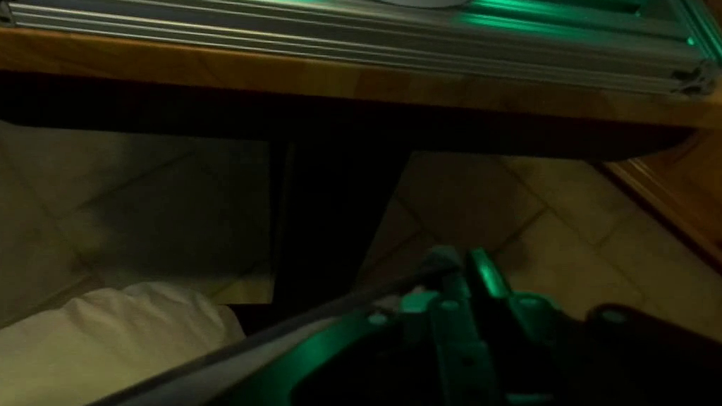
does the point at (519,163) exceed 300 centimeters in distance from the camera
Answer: no
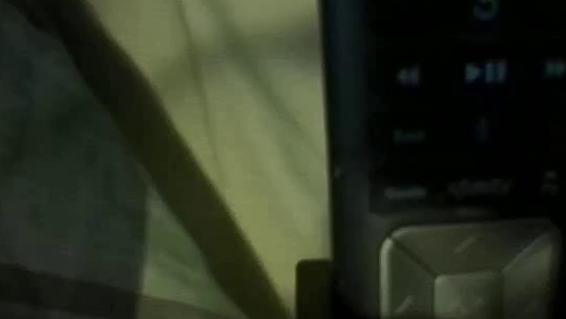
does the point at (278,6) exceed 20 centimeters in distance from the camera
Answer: yes
